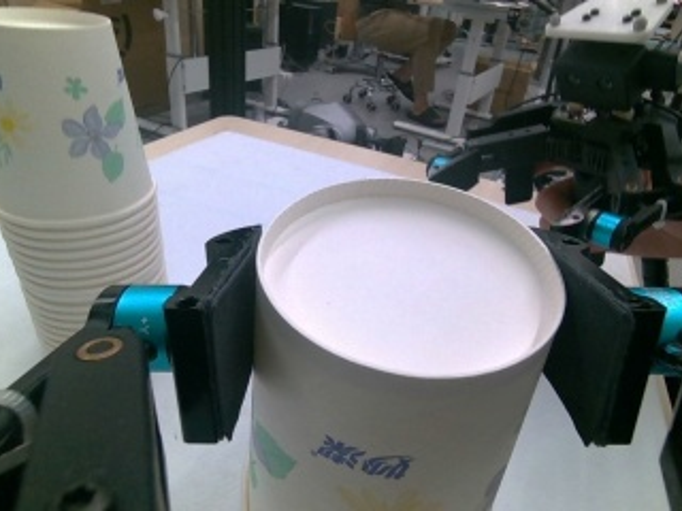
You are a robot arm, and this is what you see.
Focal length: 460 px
the spot at pixel (30, 60) distance to camera = 17.7 centimeters
closest to lens, the spot at pixel (237, 173) or the flowered white paper cup at (399, 352) = the flowered white paper cup at (399, 352)
viewer distance to the spot at pixel (195, 77) = 216.0 centimeters
